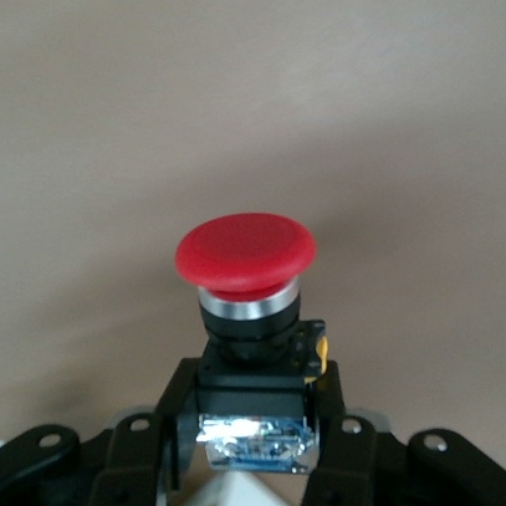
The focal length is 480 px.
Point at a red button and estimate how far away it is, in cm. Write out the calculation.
Pixel: (244, 256)
Endpoints: (175, 256), (313, 256)
Apparent size = 313 − 175 = 138 px
True size ≈ 3.8 cm
Distance = focal length × true size ÷ apparent size = 480 × 3.8 ÷ 138 = 13.2 cm
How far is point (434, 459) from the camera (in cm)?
10.2
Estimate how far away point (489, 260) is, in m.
0.456
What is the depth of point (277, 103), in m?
0.436
